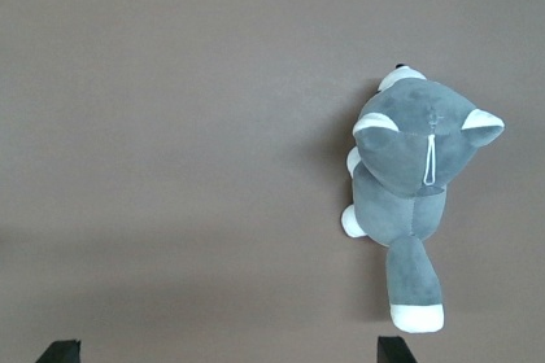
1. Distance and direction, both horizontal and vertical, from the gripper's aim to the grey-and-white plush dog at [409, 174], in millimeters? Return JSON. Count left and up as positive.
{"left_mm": -152, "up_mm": 13}
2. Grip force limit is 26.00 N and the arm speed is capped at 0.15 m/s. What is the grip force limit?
The grip force limit is 26.00 N.
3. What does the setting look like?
It is a plain, mostly empty, smooth brownish-grey surface.
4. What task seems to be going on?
The gripper seems to be getting ready to pick up a plush toy.
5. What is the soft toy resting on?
The grey-and-white plush toy is lying on a plain brownish-grey surface.
